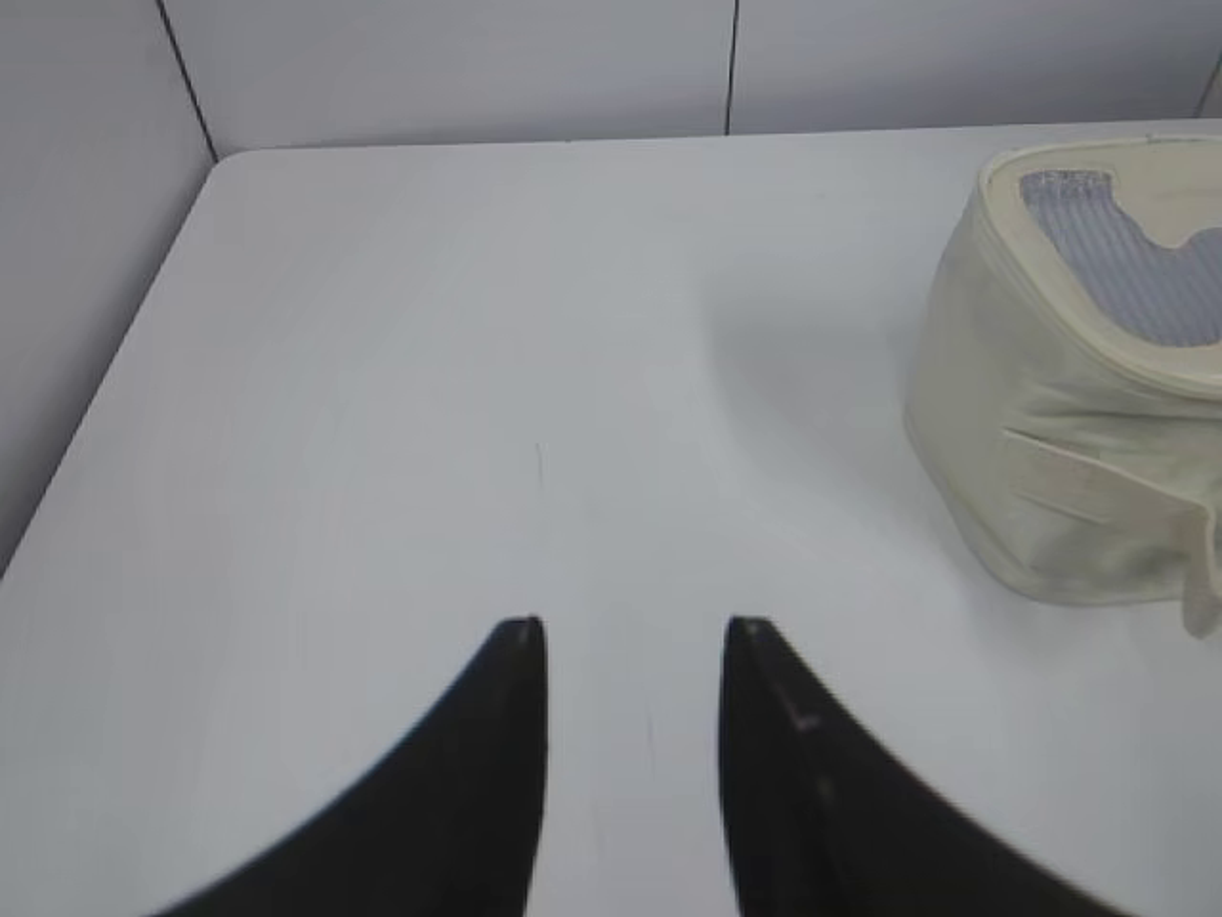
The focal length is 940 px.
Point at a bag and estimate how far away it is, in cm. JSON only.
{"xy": [1060, 459], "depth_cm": 35.6}
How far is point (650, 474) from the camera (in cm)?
46.9
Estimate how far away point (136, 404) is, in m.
0.512
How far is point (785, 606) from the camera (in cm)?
41.6
